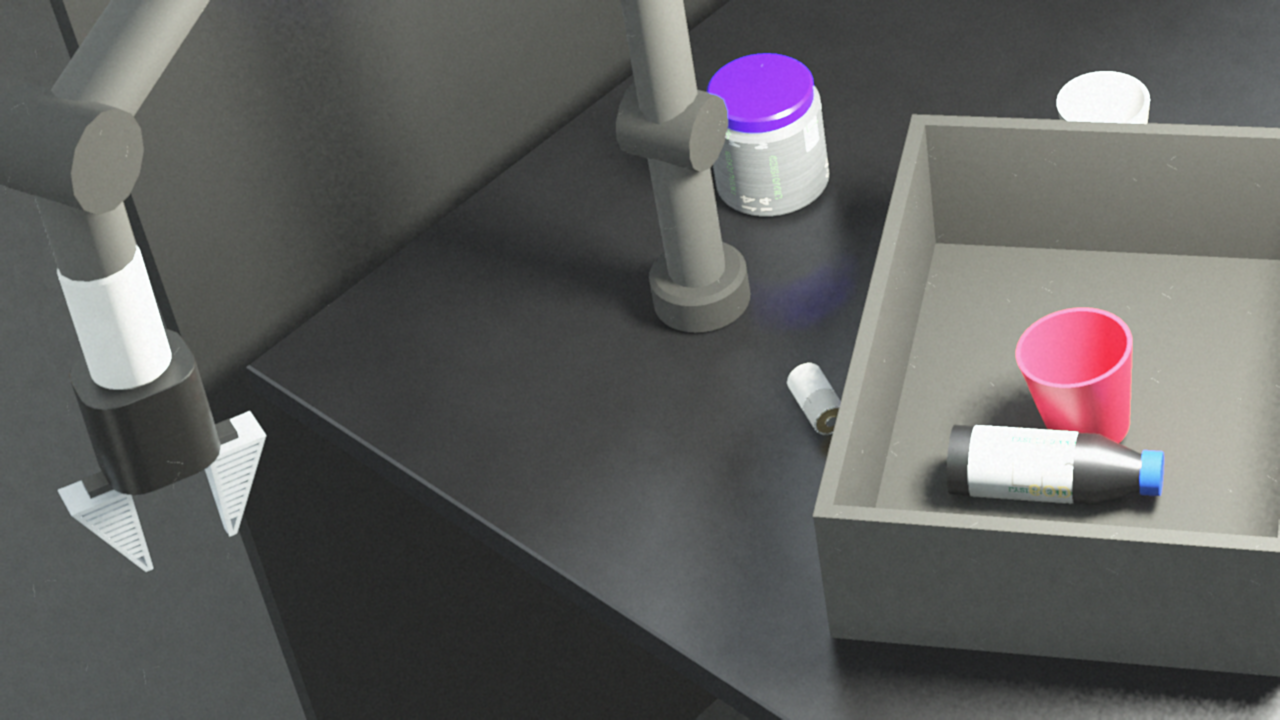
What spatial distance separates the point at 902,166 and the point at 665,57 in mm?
203

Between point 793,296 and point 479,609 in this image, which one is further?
point 479,609

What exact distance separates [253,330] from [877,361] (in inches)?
22.34

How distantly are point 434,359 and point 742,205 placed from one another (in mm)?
270

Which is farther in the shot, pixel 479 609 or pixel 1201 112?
pixel 479 609

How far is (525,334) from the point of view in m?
2.12

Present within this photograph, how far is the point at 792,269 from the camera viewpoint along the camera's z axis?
2.12 meters

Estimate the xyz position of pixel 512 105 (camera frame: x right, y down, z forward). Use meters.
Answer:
(-0.107, -0.213, 2.337)

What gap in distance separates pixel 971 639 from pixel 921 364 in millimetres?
269

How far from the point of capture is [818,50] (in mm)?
2313

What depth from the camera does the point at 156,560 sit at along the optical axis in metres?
3.25

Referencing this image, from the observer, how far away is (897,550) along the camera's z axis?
1782 millimetres

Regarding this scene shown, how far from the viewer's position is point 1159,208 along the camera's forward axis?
2.04 m

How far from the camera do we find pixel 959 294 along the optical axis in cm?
207.5

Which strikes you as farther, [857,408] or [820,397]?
[820,397]

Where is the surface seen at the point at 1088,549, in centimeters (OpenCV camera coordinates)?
(28.0, 11.8, 174.0)

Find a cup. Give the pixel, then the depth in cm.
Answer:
[1079, 371], 195.1 cm

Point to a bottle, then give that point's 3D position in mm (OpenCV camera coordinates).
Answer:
(1047, 466), at (275, 72, 1882)

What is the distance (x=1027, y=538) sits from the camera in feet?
5.73
